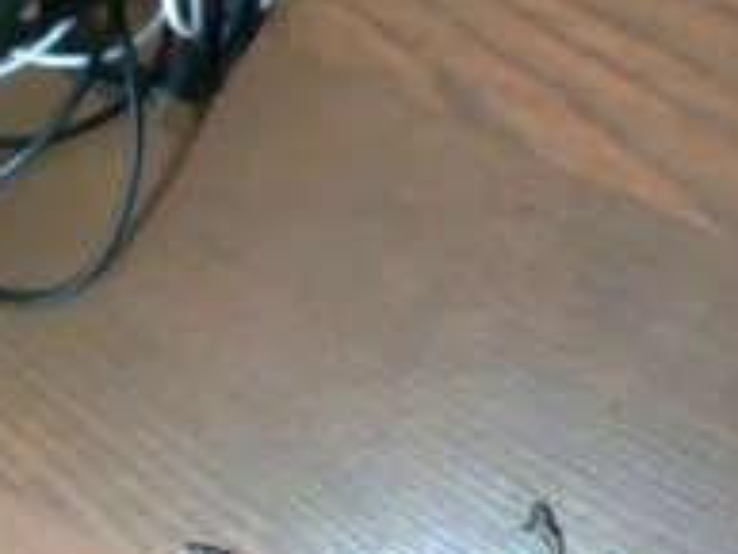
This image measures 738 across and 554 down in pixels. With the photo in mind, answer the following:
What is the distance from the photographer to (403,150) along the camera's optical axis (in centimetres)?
39.5

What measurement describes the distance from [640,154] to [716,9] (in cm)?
4.7

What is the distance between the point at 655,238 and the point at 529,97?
6.0 cm

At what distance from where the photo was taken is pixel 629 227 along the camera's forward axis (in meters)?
0.360

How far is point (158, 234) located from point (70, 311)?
4.5 centimetres

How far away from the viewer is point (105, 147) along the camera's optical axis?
447mm

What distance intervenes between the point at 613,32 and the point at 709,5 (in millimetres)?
29

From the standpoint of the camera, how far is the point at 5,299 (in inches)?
18.01

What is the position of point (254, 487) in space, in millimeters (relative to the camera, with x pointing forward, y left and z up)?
(403, 37, -68)

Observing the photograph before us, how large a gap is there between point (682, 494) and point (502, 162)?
11.2cm

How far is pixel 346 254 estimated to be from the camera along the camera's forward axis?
1.310 feet

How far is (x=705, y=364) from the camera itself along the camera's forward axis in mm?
346

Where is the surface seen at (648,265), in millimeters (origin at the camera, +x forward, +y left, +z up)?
(357, -80, 4)

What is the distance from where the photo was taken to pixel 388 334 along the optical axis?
390 mm

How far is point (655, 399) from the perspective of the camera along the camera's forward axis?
35.1 centimetres

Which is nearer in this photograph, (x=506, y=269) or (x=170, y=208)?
(x=506, y=269)

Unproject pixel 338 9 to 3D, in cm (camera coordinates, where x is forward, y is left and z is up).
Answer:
(41.3, 1.0, 8.9)

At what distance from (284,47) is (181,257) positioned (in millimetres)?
80

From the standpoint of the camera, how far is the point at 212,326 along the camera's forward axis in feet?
1.370

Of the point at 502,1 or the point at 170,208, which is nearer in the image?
the point at 502,1
